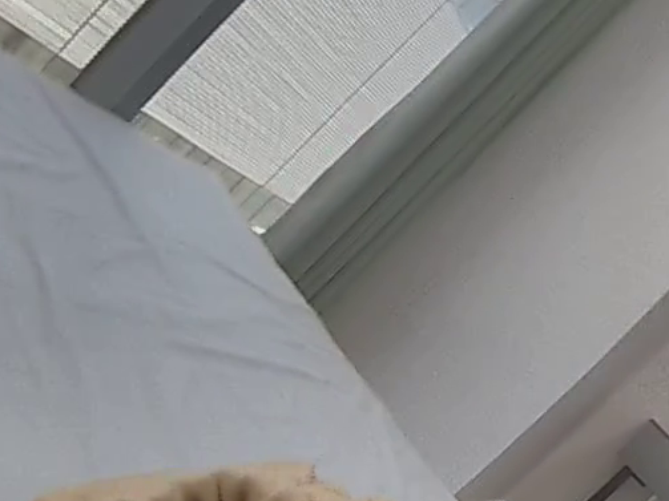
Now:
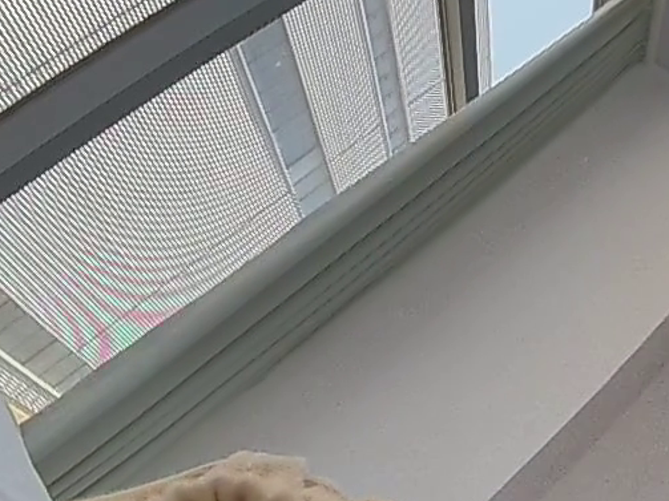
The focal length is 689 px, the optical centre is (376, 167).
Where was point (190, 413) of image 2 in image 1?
[403, 210]
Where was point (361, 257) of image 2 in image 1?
[547, 41]
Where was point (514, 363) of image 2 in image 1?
out of view
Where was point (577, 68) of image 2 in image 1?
out of view
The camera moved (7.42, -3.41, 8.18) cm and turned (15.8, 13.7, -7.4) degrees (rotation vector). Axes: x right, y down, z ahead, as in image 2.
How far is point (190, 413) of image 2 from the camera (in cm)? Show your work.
Match in image 1: (403, 210)
Lens distortion: too large to triangulate
Estimated depth ~ 195.2 cm
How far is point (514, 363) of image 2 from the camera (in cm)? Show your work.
Match in image 1: out of view, so can't triangulate
Estimated depth ~ 210.8 cm
